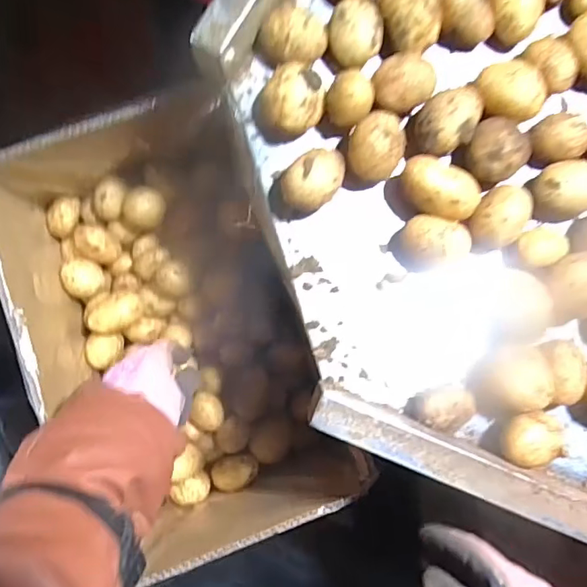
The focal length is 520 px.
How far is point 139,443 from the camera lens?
39.0cm

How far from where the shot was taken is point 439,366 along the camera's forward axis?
410 millimetres

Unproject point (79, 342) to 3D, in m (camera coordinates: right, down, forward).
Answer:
(-0.244, 0.056, 0.592)

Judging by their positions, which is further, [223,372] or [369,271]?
[223,372]

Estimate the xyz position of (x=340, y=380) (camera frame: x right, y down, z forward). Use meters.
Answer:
(0.036, 0.067, 0.403)

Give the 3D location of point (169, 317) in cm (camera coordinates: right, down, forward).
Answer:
(-15.1, 2.9, 63.6)

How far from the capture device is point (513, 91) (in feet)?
1.260

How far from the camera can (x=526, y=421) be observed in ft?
1.227

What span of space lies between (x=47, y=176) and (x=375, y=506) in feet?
2.706

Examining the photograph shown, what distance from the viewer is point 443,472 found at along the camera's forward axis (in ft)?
1.153

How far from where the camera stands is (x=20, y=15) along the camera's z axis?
1062 mm

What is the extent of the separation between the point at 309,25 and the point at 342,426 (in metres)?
0.290

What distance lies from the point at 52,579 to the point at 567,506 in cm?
32.3

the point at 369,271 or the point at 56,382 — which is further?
the point at 56,382

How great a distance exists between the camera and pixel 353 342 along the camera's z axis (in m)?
0.407

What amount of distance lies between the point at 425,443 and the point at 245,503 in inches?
10.96

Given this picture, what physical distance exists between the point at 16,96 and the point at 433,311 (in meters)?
1.082

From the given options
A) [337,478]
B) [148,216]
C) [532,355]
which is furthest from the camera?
[148,216]

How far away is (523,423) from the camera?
0.374 m

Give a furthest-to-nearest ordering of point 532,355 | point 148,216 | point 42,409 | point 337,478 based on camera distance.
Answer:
point 148,216
point 337,478
point 42,409
point 532,355

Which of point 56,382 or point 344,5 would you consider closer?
point 344,5

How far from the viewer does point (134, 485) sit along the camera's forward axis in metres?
0.369

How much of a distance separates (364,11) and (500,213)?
0.179 m
